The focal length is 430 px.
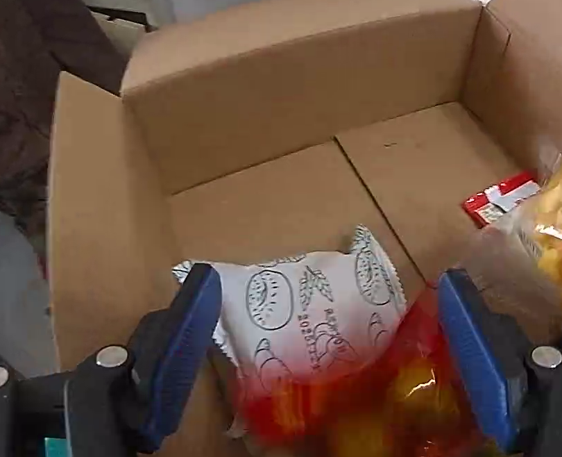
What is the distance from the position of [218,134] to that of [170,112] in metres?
0.04

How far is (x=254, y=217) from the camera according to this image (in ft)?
0.83

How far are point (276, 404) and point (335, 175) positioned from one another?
0.15 meters

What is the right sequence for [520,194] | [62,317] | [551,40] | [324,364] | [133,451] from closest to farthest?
1. [133,451]
2. [62,317]
3. [324,364]
4. [551,40]
5. [520,194]

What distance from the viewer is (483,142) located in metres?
0.27

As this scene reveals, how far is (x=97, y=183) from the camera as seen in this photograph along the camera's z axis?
0.15m

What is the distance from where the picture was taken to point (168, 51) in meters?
0.25

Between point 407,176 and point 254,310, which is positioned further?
point 407,176

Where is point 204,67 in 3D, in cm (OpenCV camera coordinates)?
(-4.1, -8.1, 20.6)

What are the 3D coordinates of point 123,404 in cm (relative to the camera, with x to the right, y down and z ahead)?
(-3.0, 3.4, 7.2)

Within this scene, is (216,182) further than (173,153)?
Yes

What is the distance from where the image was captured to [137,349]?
85 millimetres

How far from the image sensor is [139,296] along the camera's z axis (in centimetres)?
13.6

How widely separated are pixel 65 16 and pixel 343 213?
580 mm

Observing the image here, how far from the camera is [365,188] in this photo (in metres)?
0.26

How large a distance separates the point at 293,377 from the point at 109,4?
31.37 inches

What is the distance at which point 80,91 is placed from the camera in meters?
0.17
